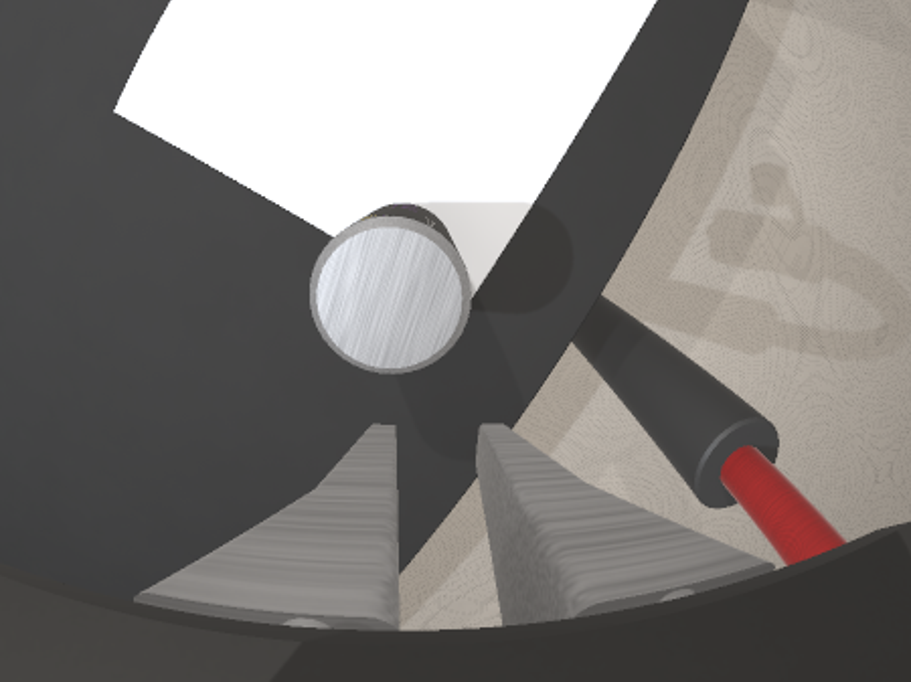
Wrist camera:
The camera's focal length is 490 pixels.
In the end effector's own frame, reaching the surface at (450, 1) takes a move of 27 millimetres to the right, 166 millimetres up and 222 millimetres forward.
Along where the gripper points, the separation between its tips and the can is 95 millimetres.
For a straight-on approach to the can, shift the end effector 10 millimetres to the left and 9 millimetres up.
